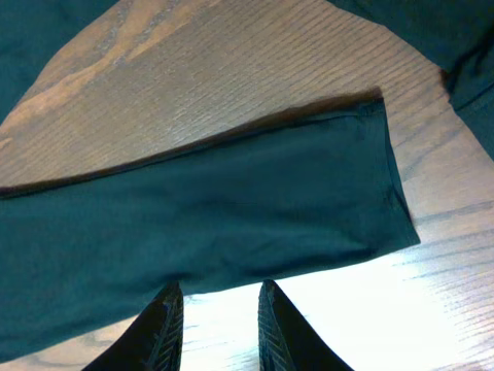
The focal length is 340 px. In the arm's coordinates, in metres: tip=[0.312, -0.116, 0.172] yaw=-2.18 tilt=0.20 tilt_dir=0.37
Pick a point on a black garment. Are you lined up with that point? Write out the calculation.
Black garment: at (486, 37)
Spot straight below the gripper: (260, 156)
Error right in the picture ≈ 0.133 m
Error up in the picture ≈ 0.084 m
Picture right, in the arm's axes = (cos(yaw), sin(yaw)) = (cos(-2.18), sin(-2.18)) = (-0.572, -0.820)
Picture up, in the arm's axes = (-sin(yaw), cos(yaw)) = (0.820, -0.572)
Move = error right × picture right + error up × picture up = 0.133 × (-0.572, -0.820) + 0.084 × (0.820, -0.572) = (-0.007, -0.157) m
Goal = tip + move = (0.312, -0.116) + (-0.007, -0.157) = (0.305, -0.273) m
Length of the move = √((-0.007)² + (-0.157)²) = 0.157 m
Lined up (within 0.02 m)? 0.157 ≥ 0.02, so no
